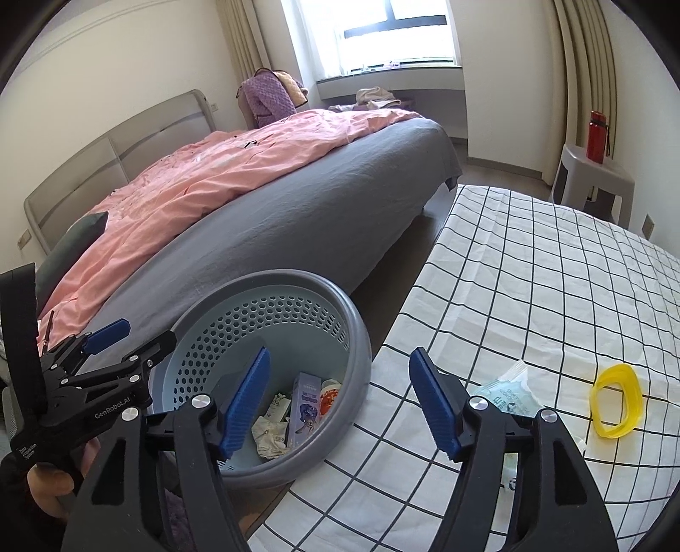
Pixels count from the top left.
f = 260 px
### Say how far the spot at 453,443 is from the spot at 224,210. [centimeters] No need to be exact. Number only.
53

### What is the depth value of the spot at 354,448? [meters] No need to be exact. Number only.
0.17

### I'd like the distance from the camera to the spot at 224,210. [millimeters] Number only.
473

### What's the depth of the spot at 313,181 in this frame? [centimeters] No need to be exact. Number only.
52

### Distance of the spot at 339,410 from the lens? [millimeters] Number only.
180

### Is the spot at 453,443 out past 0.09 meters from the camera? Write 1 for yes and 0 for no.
0

